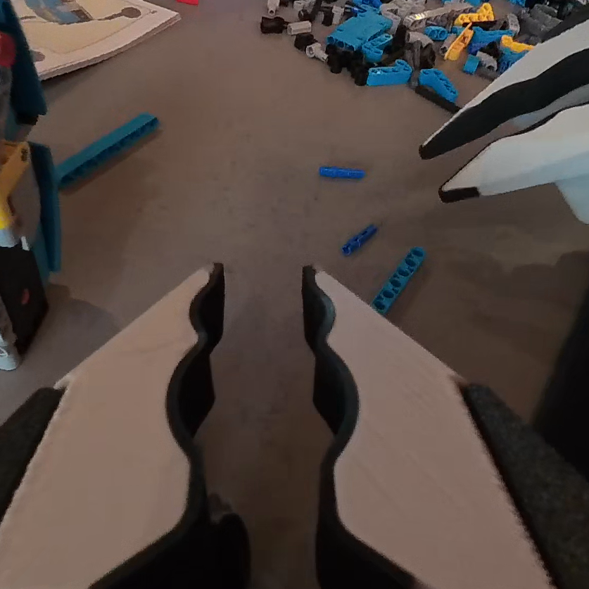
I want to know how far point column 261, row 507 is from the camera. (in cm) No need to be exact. 19 centimeters.
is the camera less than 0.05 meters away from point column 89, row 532 No.
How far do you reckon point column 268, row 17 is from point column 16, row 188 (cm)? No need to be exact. I'd say 29 centimeters.
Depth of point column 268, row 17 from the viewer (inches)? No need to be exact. About 16 inches from the camera.
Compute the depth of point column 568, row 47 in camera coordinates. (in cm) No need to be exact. Maybe 24 centimeters.
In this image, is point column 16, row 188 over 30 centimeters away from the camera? No.
